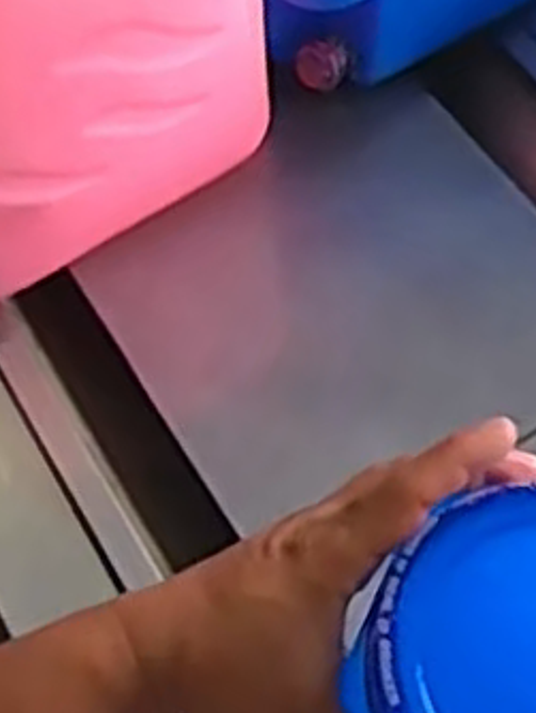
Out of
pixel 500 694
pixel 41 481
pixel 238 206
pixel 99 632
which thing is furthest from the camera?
pixel 238 206

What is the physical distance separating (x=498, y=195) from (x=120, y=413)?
1.109ft

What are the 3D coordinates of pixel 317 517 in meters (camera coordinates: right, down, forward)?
(0.017, 0.057, 0.464)

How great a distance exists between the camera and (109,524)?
0.874 meters

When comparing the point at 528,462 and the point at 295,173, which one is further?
the point at 295,173

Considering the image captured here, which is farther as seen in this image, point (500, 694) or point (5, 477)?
point (5, 477)

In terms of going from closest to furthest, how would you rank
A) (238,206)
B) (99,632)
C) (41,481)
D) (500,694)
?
(500,694)
(99,632)
(41,481)
(238,206)

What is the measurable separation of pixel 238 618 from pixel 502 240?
1.919 feet

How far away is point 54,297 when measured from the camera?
0.938 metres

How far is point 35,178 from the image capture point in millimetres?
822

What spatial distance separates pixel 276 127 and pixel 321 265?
0.119 m

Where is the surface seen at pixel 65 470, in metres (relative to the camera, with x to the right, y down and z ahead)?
(-0.143, 0.080, 0.894)

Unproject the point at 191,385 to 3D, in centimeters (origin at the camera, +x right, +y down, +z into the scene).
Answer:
(-5.6, 2.1, 92.4)

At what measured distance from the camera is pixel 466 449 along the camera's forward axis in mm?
452

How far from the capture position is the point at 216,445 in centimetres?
88.9

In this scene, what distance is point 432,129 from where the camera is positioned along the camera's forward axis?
3.335 feet

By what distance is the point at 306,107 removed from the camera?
99.8 cm

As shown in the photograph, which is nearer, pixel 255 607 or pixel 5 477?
pixel 255 607

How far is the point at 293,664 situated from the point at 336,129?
0.635 metres

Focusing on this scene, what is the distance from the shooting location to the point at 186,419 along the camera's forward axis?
0.903m

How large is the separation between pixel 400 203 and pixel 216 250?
148 millimetres

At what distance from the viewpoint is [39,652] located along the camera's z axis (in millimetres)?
456

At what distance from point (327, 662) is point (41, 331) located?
21.29 inches
